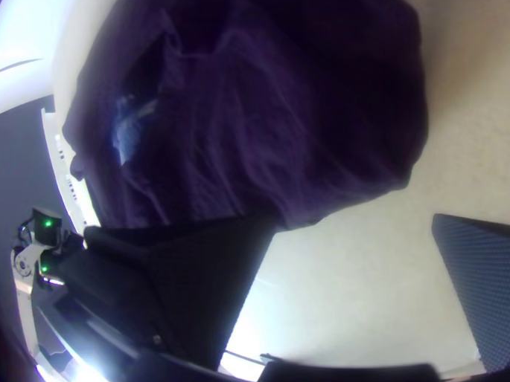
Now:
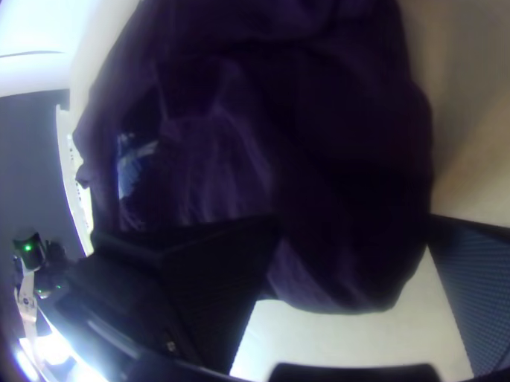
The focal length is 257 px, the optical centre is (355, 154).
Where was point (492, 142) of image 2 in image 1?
[472, 50]
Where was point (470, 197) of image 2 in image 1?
[458, 99]
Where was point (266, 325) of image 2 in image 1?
[277, 269]
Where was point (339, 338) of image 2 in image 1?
[352, 267]
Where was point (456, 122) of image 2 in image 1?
[439, 35]
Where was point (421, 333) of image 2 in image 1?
[430, 248]
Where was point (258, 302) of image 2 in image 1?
[268, 244]
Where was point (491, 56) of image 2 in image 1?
out of view
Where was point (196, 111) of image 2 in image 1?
[205, 47]
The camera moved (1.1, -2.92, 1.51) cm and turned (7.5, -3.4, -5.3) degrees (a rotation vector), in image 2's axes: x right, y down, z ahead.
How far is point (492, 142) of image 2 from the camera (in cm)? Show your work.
Same point in image 1: (472, 50)
Lens distortion: too large to triangulate
Estimated depth ≈ 11.1 cm
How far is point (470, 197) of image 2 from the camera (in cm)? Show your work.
Same point in image 1: (458, 99)
Lens distortion: too large to triangulate
Estimated depth ≈ 11.8 cm
